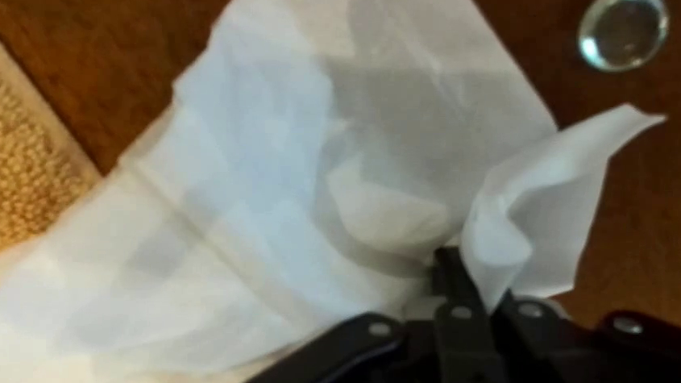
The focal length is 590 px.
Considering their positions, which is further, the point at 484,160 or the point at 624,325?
the point at 484,160

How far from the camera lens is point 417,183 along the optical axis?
14.9cm

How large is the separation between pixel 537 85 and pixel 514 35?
14 millimetres

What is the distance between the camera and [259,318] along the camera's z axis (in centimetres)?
15.9

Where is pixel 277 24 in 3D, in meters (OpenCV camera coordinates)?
(-0.014, -0.036, 0.129)

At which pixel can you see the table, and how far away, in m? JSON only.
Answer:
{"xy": [670, 235], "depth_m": 0.170}

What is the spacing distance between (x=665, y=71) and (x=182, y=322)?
137 millimetres

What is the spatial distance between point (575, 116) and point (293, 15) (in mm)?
73

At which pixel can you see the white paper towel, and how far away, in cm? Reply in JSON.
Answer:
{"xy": [227, 235], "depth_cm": 15.1}

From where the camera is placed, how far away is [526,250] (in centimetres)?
14.3

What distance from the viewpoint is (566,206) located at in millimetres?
146

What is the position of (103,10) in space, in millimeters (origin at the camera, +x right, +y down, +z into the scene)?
(-50, -38, 127)

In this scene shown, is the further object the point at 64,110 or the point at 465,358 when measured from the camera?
the point at 64,110

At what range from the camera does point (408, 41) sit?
133mm

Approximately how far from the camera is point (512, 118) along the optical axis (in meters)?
0.141

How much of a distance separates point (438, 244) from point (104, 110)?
8.8cm

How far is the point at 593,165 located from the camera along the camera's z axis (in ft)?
0.463

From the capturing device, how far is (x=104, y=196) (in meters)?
0.148

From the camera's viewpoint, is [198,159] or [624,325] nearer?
[624,325]
